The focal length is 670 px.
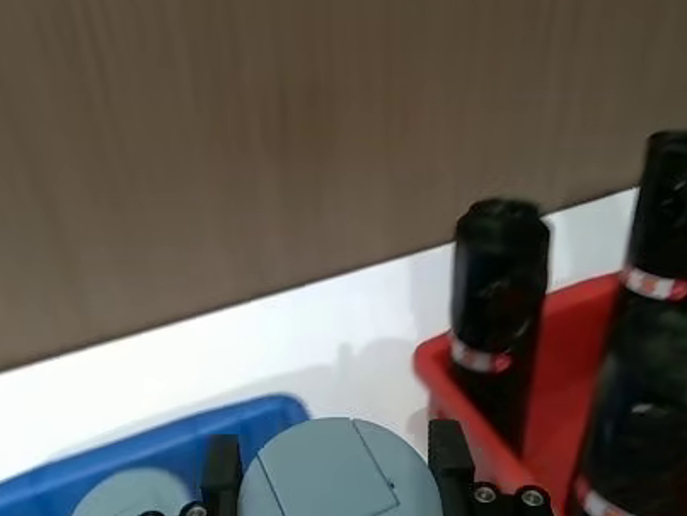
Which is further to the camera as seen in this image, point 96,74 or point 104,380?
point 104,380

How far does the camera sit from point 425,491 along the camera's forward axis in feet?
0.539

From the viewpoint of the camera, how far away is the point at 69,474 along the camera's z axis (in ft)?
0.951

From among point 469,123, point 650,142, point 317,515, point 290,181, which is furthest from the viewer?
point 469,123

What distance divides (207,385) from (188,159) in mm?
147

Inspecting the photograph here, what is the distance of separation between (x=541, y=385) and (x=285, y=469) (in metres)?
0.274

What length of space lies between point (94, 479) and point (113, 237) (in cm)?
18.3

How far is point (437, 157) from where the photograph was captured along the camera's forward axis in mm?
513

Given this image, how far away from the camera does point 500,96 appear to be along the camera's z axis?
0.507 metres

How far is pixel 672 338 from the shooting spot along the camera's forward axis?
21.4cm

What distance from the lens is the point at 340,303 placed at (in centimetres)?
50.1

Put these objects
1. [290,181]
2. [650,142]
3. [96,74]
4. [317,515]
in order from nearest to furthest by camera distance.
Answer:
[317,515] → [650,142] → [96,74] → [290,181]

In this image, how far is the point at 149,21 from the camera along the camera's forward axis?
0.370 m

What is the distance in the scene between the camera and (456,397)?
32.4cm

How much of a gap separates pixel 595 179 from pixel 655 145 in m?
0.278

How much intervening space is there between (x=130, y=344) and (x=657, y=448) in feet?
1.148

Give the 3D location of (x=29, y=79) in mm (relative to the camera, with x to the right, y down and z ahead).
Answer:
(-174, -99, 359)

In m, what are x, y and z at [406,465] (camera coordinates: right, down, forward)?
(0.015, 0.051, 0.169)

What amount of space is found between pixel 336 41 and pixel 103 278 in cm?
22.1

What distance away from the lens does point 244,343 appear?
467 mm

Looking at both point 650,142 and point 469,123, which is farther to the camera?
point 469,123

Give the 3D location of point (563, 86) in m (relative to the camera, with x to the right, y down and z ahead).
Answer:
(0.171, -0.135, 0.528)

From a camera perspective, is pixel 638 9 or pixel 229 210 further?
pixel 638 9
